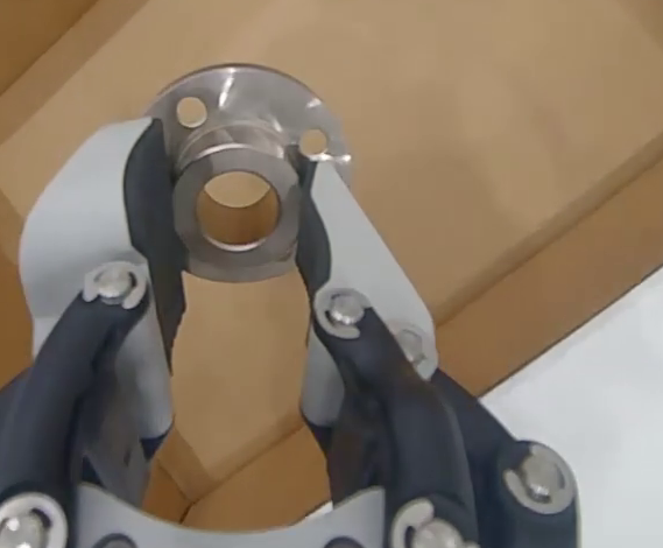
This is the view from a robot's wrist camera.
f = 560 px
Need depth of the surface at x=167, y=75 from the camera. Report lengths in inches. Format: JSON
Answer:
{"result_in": 9}
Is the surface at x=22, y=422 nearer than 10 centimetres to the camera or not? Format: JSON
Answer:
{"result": true}
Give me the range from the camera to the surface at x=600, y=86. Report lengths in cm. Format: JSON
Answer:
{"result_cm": 22}
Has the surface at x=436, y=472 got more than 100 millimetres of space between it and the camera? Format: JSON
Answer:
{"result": false}
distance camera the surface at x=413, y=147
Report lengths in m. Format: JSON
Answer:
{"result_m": 0.23}
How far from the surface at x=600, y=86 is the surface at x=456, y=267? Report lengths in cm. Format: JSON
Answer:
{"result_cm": 9}
